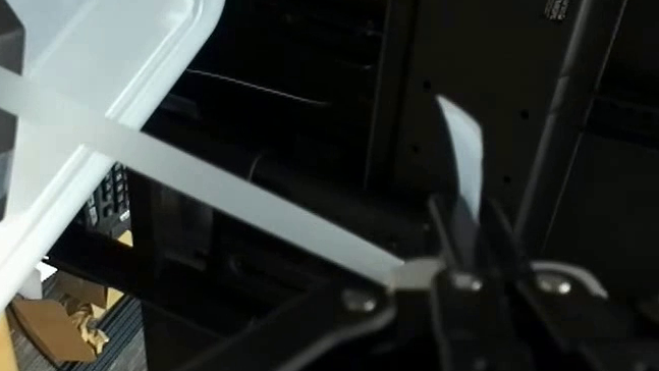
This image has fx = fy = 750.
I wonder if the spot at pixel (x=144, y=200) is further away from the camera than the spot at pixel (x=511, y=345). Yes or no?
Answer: Yes
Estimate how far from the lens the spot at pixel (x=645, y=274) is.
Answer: ~0.733 m
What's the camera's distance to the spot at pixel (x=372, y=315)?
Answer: ~0.116 m
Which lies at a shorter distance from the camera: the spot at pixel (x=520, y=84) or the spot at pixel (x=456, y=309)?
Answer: The spot at pixel (x=456, y=309)
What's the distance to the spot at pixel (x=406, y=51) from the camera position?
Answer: ~0.707 m
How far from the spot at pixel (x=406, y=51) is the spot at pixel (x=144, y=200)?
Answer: ~0.451 m
